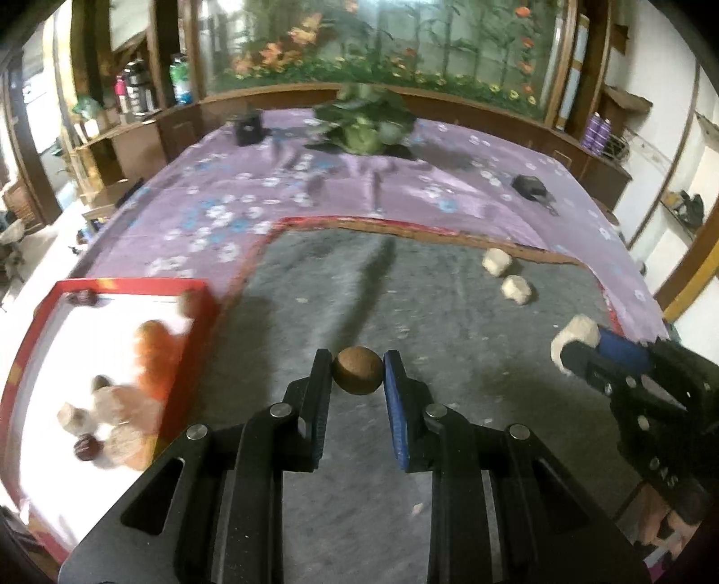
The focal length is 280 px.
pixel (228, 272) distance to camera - 0.240m
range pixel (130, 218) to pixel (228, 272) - 0.241m
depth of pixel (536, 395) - 0.170m
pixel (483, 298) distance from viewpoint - 0.227m
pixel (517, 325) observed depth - 0.210m
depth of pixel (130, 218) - 0.297m
